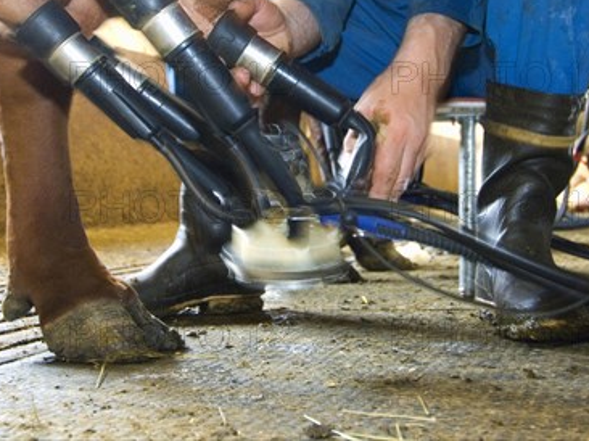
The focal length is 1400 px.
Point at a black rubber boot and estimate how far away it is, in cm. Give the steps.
Pixel: (527, 213)
Opposite edges: (520, 90), (536, 342)
Span in pixels = sqrt((536 - 520)**2 + (342 - 90)**2) = 253 px
Physical span ~ 35.4 cm
Distance = focal length * physical span / span in pixels = 1400 * 35.4 / 253 = 195.9 cm
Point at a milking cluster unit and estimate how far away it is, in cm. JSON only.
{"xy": [261, 164], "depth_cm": 166.9}
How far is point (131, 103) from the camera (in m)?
1.684
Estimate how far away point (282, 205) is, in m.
1.649
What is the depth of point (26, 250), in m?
1.832
